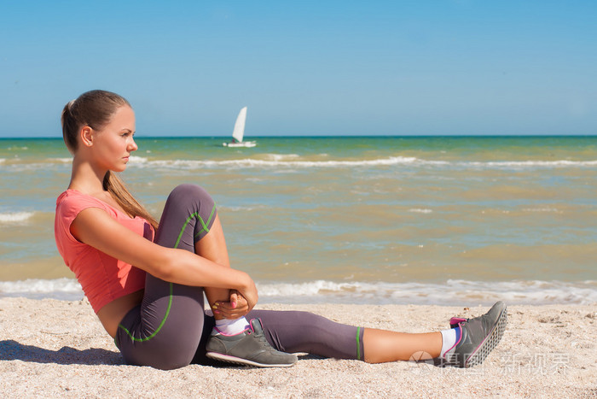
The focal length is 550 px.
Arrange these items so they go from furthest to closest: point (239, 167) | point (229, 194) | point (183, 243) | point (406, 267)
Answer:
point (239, 167)
point (229, 194)
point (406, 267)
point (183, 243)

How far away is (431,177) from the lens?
15742 mm

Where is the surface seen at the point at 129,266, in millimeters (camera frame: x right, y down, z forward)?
(-738, 294, 2410)

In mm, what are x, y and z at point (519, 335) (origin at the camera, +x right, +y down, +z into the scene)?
(1319, 808, 3295)

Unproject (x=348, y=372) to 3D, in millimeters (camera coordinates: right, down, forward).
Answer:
(229, 791, 2537)

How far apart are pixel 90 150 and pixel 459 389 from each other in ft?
6.15

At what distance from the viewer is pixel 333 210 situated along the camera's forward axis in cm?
879

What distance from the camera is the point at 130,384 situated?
2297 mm

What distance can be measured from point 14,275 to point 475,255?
185 inches

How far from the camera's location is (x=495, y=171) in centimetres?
1844

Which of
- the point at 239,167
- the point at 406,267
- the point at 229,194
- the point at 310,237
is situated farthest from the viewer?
the point at 239,167

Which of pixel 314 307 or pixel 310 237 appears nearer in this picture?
pixel 314 307

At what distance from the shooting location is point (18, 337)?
3242 millimetres

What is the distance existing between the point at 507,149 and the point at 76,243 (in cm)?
3288

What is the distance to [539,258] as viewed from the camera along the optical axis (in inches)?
229

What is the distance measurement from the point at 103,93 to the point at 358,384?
65.0 inches

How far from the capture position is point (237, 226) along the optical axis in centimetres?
738

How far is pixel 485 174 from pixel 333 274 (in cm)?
1284

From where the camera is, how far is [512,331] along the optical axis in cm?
340

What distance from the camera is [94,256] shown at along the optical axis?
2.32 metres

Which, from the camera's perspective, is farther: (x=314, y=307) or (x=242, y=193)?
(x=242, y=193)

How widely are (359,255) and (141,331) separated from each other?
3.82m

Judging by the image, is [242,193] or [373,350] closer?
[373,350]
